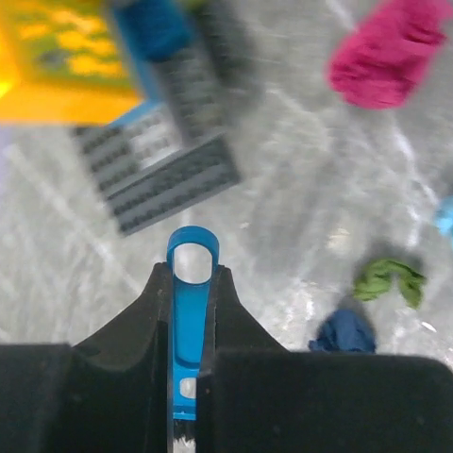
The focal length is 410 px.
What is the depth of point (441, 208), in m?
0.257
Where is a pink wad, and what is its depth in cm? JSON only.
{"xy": [383, 56], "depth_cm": 24.0}
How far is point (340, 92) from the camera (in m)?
0.282
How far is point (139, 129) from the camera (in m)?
0.274
